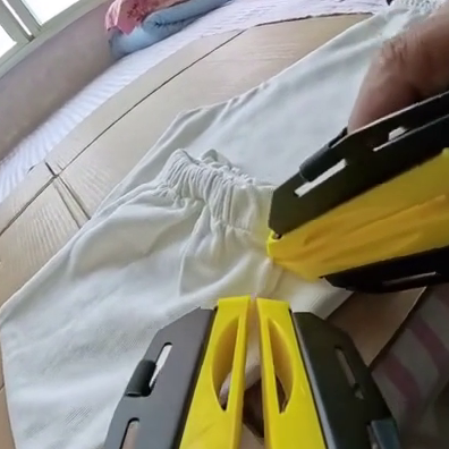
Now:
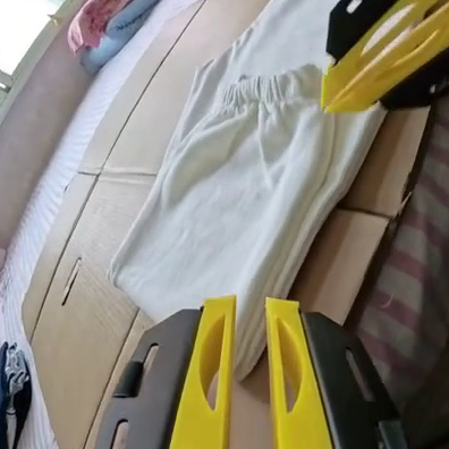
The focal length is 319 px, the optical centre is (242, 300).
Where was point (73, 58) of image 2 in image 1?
[103, 34]
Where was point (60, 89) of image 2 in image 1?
[79, 59]
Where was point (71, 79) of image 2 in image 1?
[92, 55]
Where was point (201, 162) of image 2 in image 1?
[117, 244]
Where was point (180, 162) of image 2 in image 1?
[96, 232]
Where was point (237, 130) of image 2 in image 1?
[167, 227]
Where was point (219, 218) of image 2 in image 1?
[104, 331]
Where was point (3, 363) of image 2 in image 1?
out of view
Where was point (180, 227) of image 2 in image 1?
[69, 313]
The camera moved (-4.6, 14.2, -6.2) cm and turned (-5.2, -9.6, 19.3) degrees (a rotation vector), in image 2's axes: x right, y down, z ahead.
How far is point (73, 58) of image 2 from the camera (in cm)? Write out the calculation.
In image 1: (103, 34)
Lens distortion: too large to triangulate
Depth by eye ≈ 185.2 cm
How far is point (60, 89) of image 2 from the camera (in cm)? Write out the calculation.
In image 1: (79, 59)
Lens distortion: too large to triangulate
Depth by eye ≈ 191.3 cm
